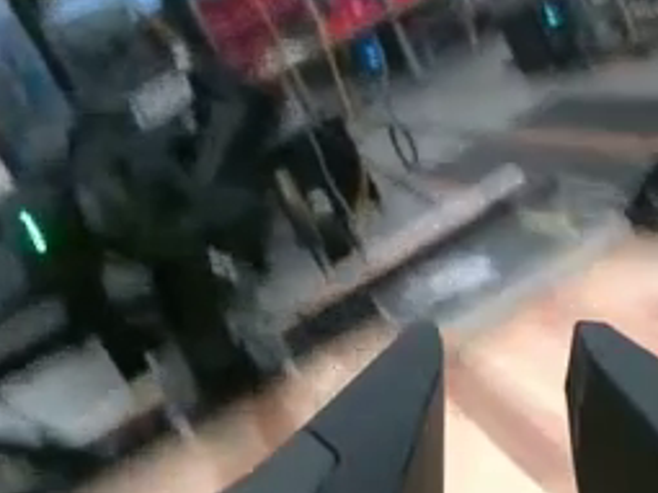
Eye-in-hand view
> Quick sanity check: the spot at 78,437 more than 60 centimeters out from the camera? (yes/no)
yes
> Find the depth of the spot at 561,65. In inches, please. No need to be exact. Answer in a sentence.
Looking through the camera, the spot at 561,65 is about 219 inches away.
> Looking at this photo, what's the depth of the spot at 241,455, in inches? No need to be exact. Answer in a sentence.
The spot at 241,455 is at a depth of 27 inches.
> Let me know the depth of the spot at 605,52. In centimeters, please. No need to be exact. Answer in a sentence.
The camera sees the spot at 605,52 at a depth of 550 centimeters.
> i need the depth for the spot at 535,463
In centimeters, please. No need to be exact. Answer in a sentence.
The spot at 535,463 sits 49 centimeters from the camera.
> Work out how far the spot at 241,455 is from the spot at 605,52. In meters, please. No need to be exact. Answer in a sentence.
The spot at 241,455 and the spot at 605,52 are 5.40 meters apart.
